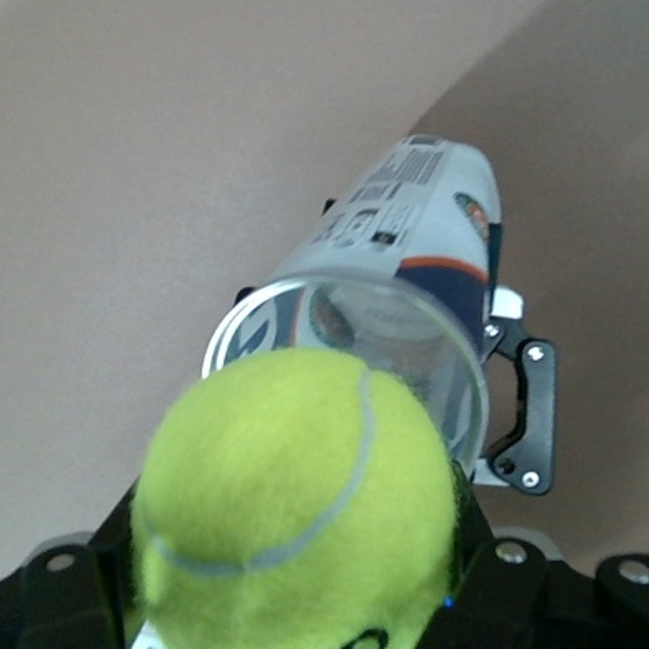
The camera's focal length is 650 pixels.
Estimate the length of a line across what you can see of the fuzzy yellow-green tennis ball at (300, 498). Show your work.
True size ~ 6.1 cm
Edges: (134, 498), (454, 498)
Size in pixels = 454 - 134 = 320 px
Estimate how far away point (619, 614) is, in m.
0.099
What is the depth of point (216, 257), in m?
0.405
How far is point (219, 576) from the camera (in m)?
0.106
